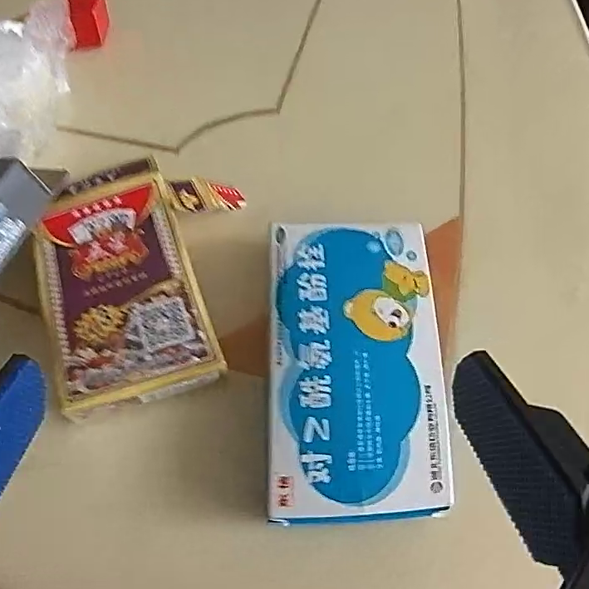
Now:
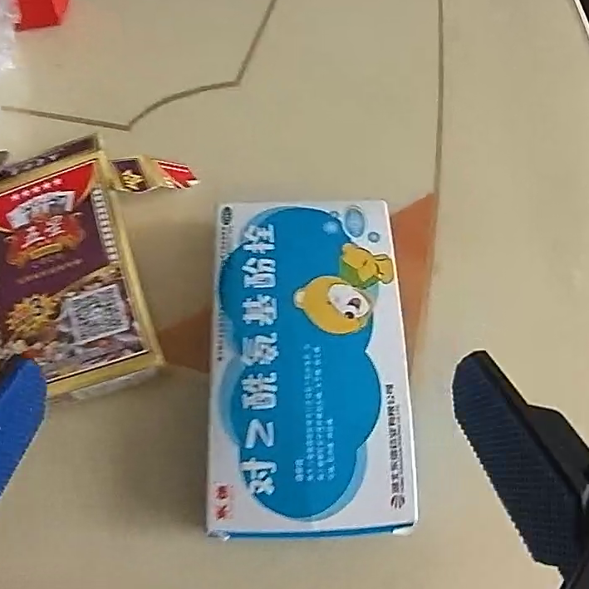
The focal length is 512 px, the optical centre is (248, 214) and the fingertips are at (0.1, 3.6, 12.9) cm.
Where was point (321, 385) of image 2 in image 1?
[370, 386]
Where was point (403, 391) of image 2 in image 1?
[439, 391]
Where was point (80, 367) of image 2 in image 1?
[149, 373]
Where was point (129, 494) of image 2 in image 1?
[196, 487]
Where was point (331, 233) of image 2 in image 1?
[374, 252]
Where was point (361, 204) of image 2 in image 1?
[399, 226]
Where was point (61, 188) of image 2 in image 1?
[122, 206]
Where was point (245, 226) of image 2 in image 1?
[297, 245]
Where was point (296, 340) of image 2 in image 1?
[347, 346]
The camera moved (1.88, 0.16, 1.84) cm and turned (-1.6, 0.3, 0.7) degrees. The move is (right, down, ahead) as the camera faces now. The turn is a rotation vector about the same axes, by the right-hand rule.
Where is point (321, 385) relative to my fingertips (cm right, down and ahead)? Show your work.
Same point in image 1: (370, 386)
Lens distortion: too large to triangulate
Depth ≈ 14.1 cm
Right of the camera ≈ 2.1 cm
Down from the camera ≈ 4.9 cm
From the fingertips = (right, down, depth) - fingertips = (2.1, 4.9, 14.1) - (0.1, 3.6, 12.9) = (2.0, 1.3, 1.2) cm
Between the fingers? maybe
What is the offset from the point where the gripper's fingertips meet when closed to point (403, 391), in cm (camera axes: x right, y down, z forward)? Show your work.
Same point in image 1: (439, 391)
Lens distortion: too large to triangulate
Depth ≈ 14.0 cm
Right of the camera ≈ 4.6 cm
Down from the camera ≈ 5.2 cm
From the fingertips = (right, down, depth) - fingertips = (4.6, 5.2, 14.0) - (0.1, 3.6, 12.9) = (4.5, 1.6, 1.1) cm
Between the fingers? maybe
